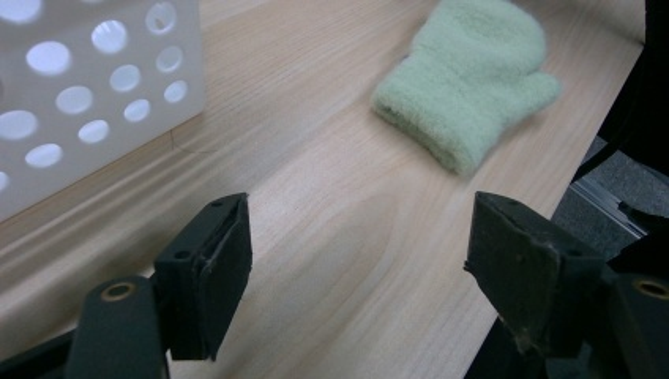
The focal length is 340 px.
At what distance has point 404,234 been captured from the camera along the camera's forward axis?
144 mm

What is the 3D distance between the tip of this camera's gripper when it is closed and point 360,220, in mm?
29

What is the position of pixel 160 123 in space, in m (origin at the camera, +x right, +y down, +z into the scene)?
(-0.067, -0.025, 0.130)

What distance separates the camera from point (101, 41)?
8.9cm

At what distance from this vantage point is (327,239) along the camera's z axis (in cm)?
13.5

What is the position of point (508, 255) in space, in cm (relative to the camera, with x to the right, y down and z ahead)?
(3.9, 1.5, 7.6)

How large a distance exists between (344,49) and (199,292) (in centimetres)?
16.2

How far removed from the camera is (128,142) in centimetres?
12.6

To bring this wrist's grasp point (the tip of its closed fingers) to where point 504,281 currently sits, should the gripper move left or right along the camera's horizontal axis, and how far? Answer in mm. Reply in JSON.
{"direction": "right", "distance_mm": 29}

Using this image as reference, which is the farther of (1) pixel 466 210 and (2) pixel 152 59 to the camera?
(1) pixel 466 210

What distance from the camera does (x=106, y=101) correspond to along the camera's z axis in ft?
0.34

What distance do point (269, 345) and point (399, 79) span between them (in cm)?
12.4

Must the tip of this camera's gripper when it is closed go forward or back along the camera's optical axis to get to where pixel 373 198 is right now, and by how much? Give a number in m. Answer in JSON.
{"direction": "forward", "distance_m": 0.035}

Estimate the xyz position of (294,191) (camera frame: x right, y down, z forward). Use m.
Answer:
(-0.017, 0.001, 0.141)

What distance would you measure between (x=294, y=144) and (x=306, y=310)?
0.07 metres

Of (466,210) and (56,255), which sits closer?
(56,255)

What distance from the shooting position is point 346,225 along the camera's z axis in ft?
0.46

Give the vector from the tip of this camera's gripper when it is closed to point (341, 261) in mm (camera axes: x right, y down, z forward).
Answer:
(-7, 20, 18)

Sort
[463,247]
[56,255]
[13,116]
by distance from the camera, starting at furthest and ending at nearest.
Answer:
[463,247]
[56,255]
[13,116]

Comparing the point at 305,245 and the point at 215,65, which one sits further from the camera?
the point at 215,65

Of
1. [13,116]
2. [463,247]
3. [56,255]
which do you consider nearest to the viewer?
[13,116]

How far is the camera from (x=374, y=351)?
11.9 cm

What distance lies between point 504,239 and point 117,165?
133 mm

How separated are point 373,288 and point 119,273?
0.09 metres

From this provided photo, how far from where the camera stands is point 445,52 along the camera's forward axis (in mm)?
171

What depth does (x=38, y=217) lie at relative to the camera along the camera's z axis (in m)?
0.11

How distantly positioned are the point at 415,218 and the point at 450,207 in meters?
0.02
